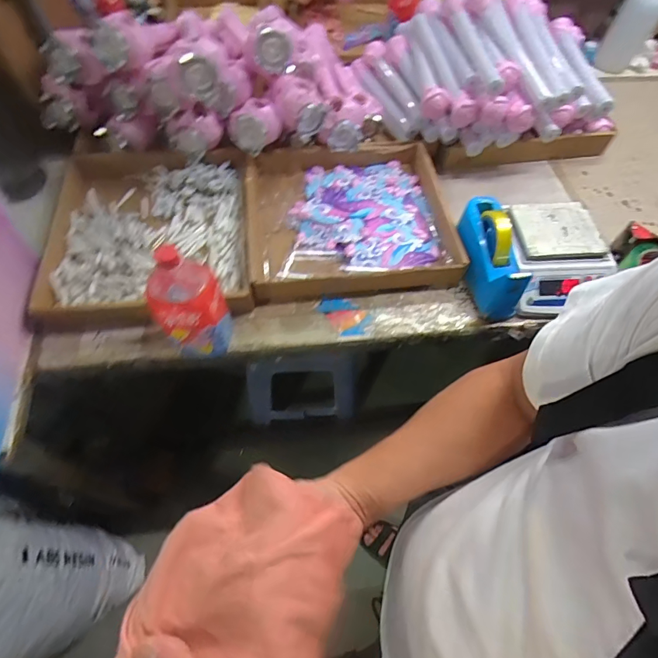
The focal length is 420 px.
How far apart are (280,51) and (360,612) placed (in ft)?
4.199

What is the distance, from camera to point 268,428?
1.309 m

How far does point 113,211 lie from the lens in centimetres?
81.8

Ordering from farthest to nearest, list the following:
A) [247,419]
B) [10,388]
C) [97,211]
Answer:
[247,419]
[97,211]
[10,388]

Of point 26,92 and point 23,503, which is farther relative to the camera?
point 23,503

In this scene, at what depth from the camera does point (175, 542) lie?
298 mm

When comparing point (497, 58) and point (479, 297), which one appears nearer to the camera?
point (479, 297)

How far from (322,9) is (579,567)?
58.58 inches

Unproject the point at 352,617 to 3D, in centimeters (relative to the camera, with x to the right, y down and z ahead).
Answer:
(6.0, 73.4, 105.7)

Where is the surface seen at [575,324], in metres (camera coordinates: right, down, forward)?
(0.186, -0.004, 0.314)

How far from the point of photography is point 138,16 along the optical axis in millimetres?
1221

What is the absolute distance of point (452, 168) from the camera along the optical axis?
940mm

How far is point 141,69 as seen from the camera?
79.1cm

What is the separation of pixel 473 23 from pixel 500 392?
0.829 meters

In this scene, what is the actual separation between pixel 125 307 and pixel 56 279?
155 millimetres

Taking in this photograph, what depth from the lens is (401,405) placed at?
1381 millimetres

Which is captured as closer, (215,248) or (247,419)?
(215,248)

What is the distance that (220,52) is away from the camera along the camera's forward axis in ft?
2.382

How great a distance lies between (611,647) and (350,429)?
1202 mm

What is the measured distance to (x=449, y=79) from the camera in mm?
818

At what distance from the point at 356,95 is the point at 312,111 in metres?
0.202

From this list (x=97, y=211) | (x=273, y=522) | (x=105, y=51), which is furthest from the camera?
(x=97, y=211)

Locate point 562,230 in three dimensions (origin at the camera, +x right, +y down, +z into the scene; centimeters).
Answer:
(42.1, -17.8, 75.1)
